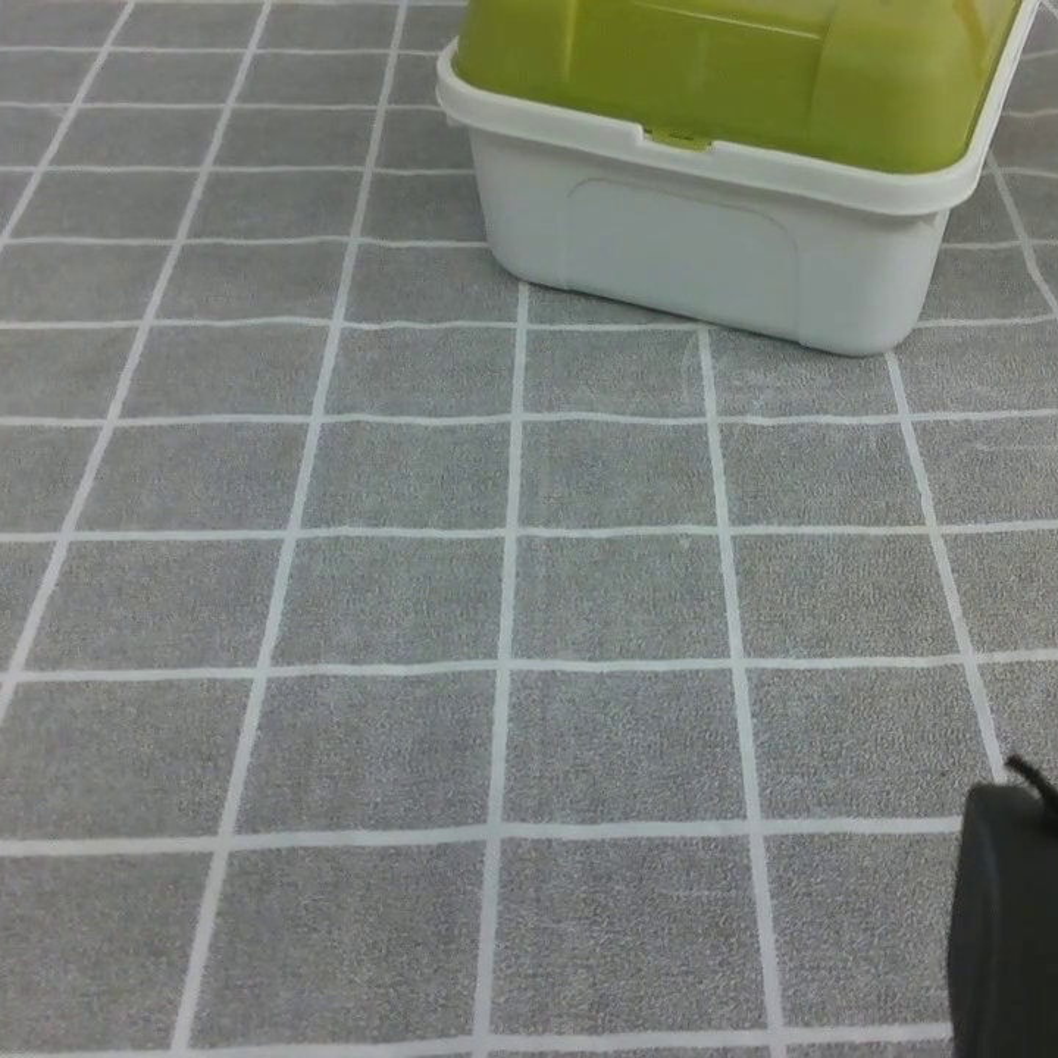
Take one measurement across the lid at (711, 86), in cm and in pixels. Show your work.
Real size ≈ 12.6 cm
Endpoints: (473, 86), (989, 86)
Size in the image = 989 - 473 = 516 px
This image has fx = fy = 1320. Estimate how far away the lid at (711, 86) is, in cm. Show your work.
Distance = focal length · real size / size in the image = 1320 · 12.6 / 516 = 32.2 cm
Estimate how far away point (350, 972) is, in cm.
22.8
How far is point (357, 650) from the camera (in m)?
0.28
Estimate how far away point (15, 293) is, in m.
0.38
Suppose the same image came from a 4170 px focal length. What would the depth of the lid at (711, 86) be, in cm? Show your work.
Distance = focal length · real size / size in the image = 4170 · 12.6 / 516 = 101.8 cm
